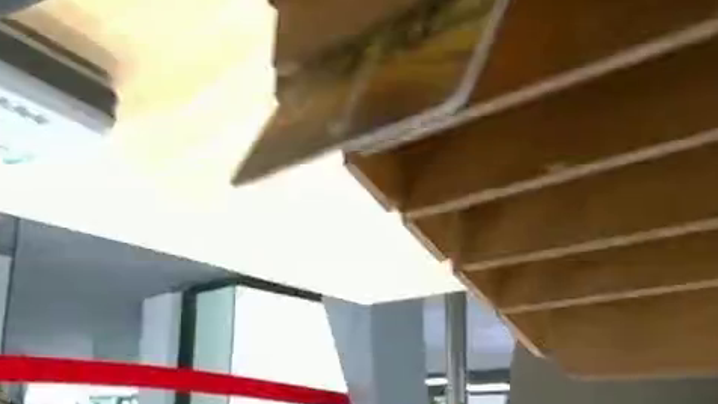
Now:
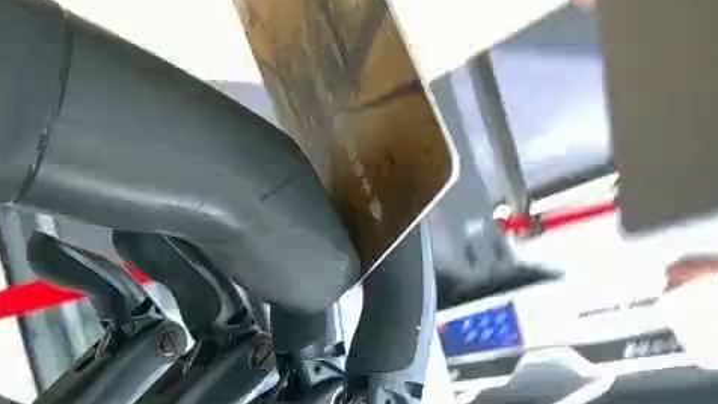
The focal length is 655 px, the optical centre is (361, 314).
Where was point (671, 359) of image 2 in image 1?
out of view
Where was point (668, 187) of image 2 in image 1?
out of view
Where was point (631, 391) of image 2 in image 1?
out of view
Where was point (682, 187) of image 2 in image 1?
out of view
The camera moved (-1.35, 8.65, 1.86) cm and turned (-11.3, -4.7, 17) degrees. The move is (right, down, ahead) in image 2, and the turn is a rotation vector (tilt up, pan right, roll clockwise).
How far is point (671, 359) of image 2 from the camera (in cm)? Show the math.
Match in image 1: out of view, so can't triangulate
Depth ≈ 786.4 cm
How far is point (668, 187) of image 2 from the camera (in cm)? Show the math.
Match in image 1: out of view, so can't triangulate
Depth ≈ 28.5 cm
